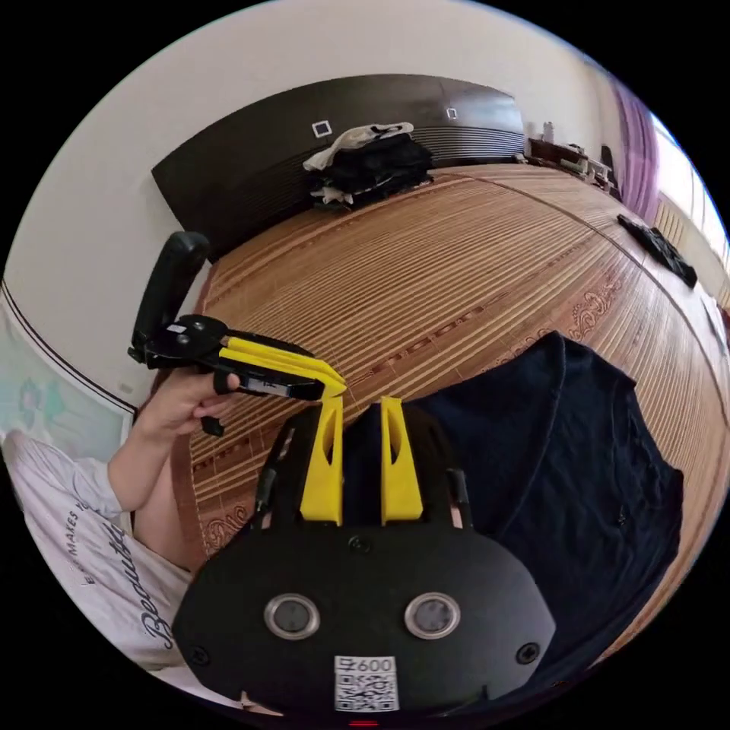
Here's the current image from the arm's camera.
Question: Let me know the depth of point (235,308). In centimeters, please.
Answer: 58.8 centimeters

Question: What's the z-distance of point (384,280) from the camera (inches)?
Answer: 18.3 inches

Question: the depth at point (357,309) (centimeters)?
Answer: 44.1 centimeters

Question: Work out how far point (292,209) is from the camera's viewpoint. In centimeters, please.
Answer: 101.4 centimeters

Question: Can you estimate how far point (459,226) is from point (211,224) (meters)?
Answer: 1.355 meters

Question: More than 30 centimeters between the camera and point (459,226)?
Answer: yes

